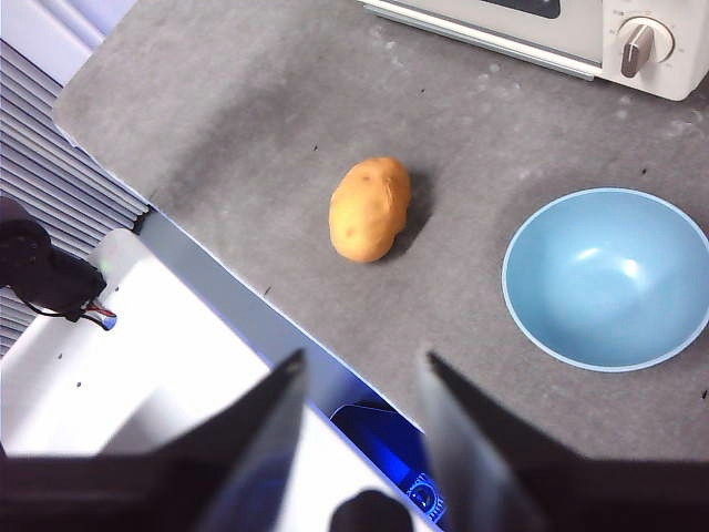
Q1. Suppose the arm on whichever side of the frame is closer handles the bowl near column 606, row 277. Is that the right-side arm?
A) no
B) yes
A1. B

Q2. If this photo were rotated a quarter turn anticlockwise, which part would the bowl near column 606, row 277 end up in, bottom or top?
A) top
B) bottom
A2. A

